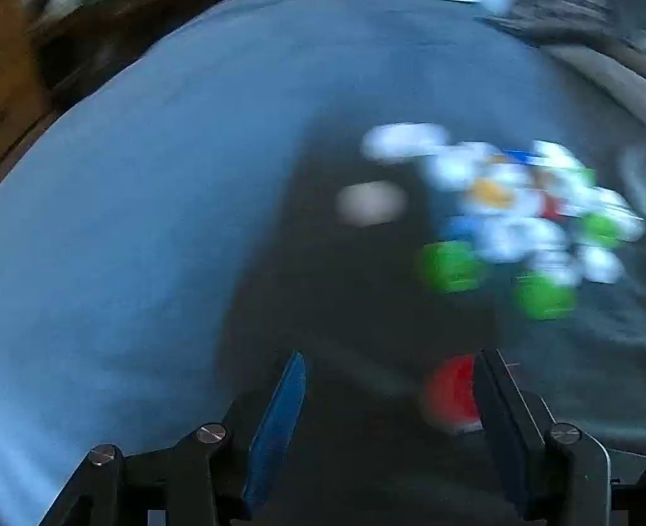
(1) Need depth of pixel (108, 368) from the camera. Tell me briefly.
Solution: Around 16.7 cm.
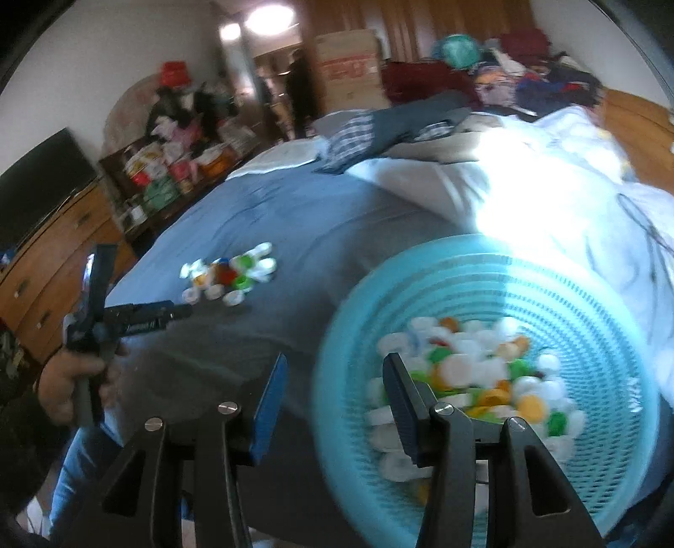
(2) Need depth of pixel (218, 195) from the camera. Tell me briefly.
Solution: Around 85.1 cm.
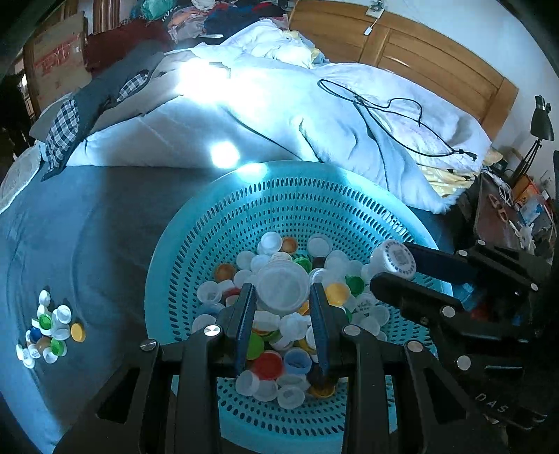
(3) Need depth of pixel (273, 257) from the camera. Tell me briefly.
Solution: Around 31.6 cm.
